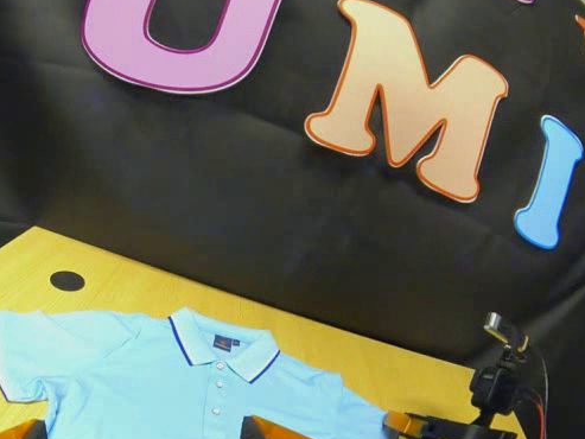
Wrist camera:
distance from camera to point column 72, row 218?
About 0.556 m from the camera.
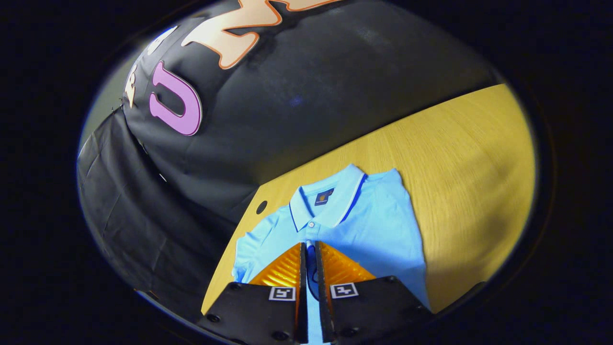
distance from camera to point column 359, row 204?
About 0.203 m from the camera.
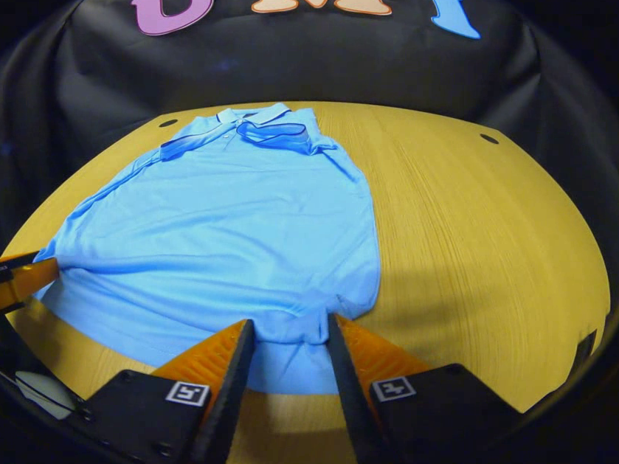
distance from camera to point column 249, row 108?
About 0.515 m from the camera.
